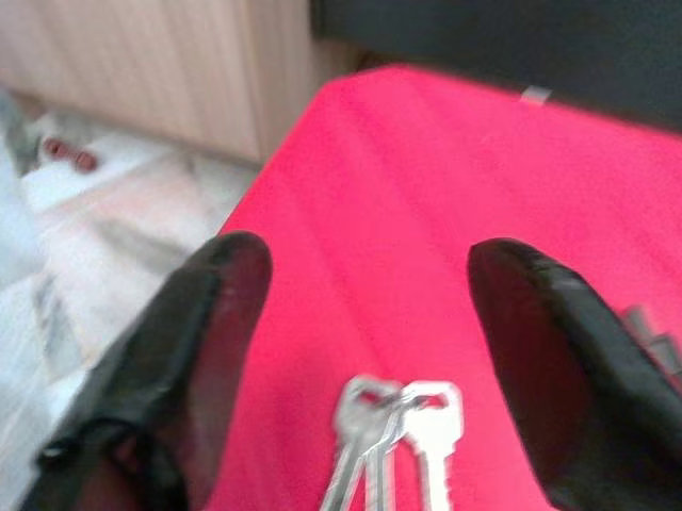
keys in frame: True.
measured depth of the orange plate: Not in view.
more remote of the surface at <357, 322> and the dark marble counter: Not visible.
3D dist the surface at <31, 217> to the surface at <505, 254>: 86.6 cm.
